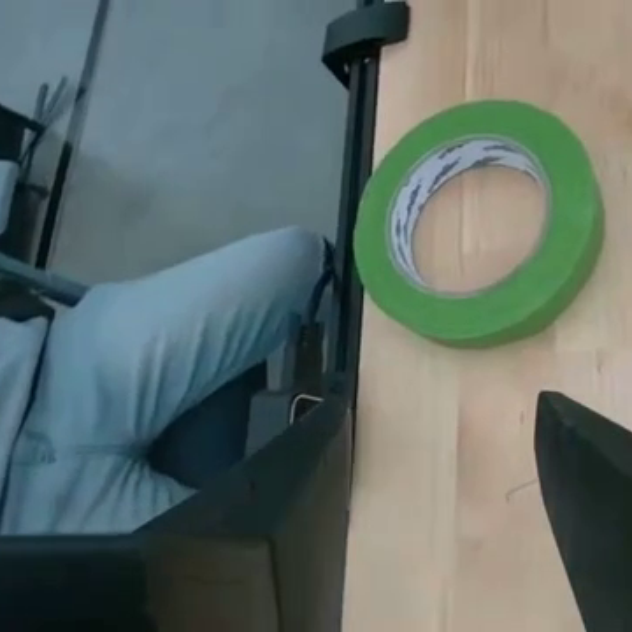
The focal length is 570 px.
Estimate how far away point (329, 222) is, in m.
1.44
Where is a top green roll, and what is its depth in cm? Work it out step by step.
Pixel: (490, 132)
Opposite edges: (410, 327), (555, 118)
Size in the image = sqrt((555 - 410)^2 + (327 - 118)^2) = 254 px
Real size: about 11.7 cm
Depth = focal length * real size / size in the image = 570 * 11.7 / 254 = 26.3 cm
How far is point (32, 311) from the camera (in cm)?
81.6
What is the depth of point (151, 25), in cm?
206.8
